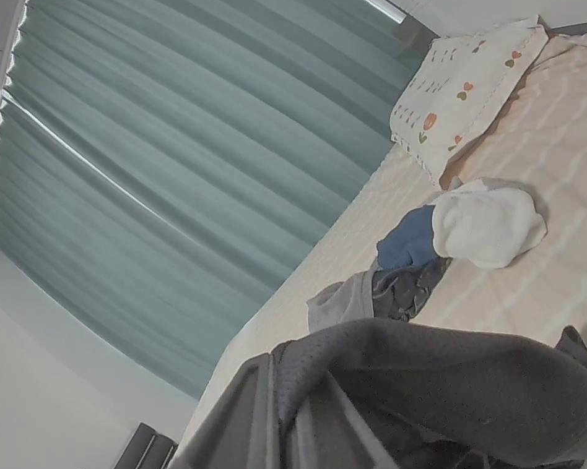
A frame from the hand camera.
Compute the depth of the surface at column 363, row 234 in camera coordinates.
roughly 1.03 meters
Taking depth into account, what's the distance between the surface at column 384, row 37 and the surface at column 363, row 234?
roughly 1.05 meters
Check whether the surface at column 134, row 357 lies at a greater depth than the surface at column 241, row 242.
yes
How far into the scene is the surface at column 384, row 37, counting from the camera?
roughly 1.37 meters
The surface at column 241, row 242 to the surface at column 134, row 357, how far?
roughly 1.84 meters
